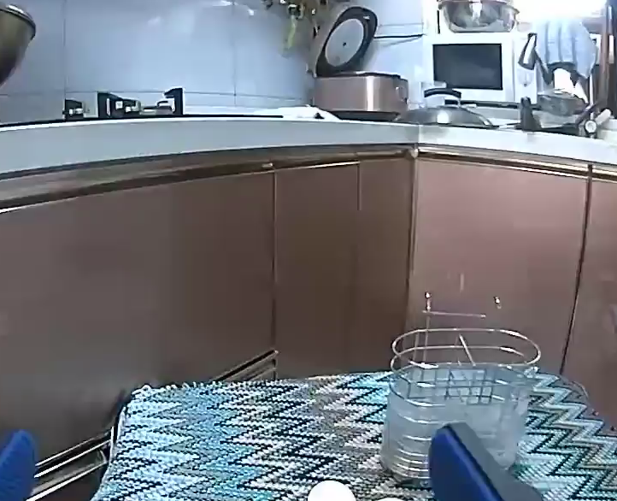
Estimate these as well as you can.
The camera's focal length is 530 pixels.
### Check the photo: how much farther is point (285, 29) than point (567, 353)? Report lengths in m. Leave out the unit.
0.524

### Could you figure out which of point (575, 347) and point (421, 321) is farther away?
point (421, 321)

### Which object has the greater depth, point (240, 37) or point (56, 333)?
point (240, 37)

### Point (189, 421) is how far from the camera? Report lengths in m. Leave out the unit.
0.575

